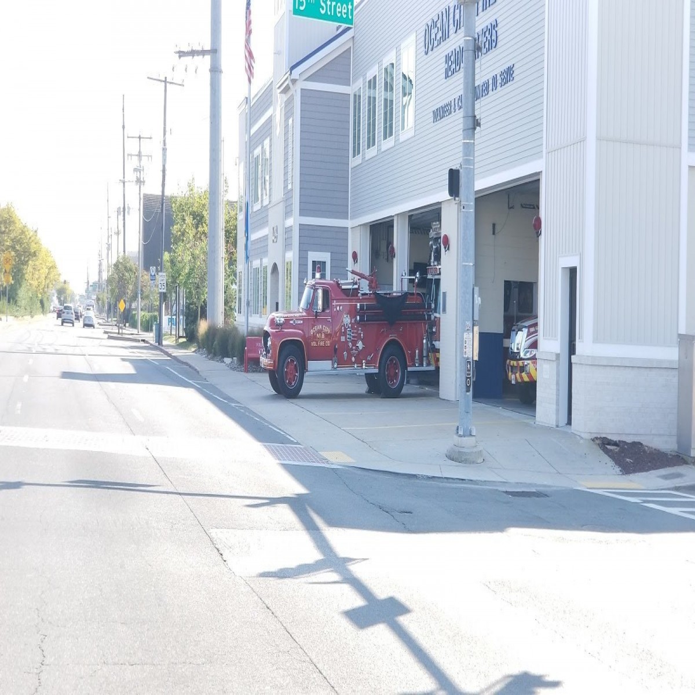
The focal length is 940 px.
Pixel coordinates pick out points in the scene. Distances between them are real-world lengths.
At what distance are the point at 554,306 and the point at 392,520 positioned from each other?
300 inches

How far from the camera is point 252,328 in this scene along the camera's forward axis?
34.6 m

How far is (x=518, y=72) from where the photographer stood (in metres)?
17.9

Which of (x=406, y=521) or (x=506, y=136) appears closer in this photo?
(x=406, y=521)

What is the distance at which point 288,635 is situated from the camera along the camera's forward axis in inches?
238

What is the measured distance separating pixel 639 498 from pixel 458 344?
3558 mm

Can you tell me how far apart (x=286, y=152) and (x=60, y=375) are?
10220mm

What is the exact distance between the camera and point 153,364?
33562 millimetres

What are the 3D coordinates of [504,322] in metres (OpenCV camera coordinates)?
(3.65, -0.59, 21.83)

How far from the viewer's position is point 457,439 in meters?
13.9

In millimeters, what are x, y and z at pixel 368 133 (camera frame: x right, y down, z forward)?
(608, -6155, 26938)

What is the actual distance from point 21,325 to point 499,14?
6657cm

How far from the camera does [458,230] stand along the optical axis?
20.2m

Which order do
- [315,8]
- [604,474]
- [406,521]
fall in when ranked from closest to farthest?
[406,521] < [604,474] < [315,8]

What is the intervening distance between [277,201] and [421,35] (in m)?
10.3

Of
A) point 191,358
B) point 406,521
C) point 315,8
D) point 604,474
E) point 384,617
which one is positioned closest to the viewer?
point 384,617

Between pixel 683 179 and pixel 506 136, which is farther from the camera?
pixel 506 136

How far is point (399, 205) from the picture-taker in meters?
23.9

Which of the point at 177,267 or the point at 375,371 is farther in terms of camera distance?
the point at 177,267

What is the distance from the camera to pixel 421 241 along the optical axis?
96.2ft

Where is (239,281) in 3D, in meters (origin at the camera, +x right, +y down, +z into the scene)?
(-4.62, -2.84, 40.06)

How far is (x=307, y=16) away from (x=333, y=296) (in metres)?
10.4

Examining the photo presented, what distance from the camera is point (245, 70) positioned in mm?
29797
